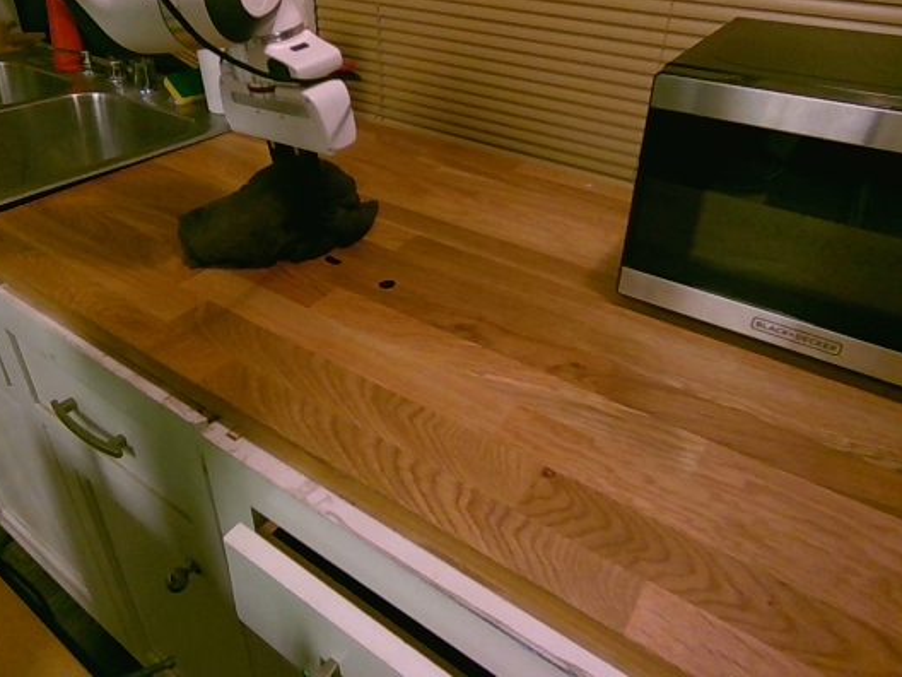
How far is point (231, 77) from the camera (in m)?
0.769
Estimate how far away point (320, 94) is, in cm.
67.7
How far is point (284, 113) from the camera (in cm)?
72.9
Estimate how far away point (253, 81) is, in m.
0.701
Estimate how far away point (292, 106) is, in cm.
71.7
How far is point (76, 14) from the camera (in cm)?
60.5
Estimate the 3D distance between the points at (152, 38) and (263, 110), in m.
0.163
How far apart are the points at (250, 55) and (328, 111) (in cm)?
9.8
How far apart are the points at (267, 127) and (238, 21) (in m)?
0.184
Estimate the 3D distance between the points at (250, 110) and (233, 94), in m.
0.035
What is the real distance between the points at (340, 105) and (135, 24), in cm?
20.2
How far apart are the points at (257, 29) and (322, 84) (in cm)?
8.8
